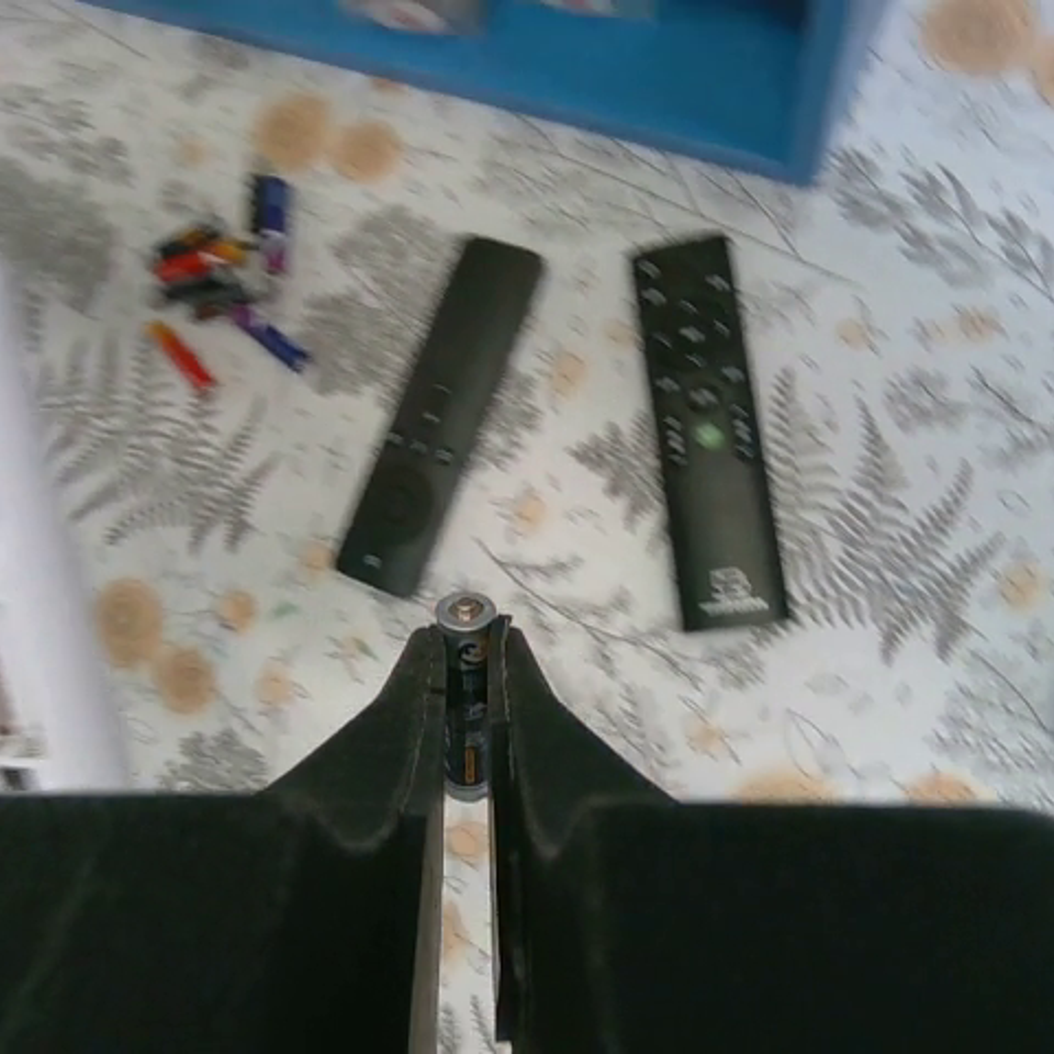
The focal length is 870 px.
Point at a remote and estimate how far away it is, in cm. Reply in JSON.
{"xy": [481, 312], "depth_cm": 35.0}
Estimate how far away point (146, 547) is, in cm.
39.0
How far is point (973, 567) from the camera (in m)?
0.304
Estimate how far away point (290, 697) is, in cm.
36.4
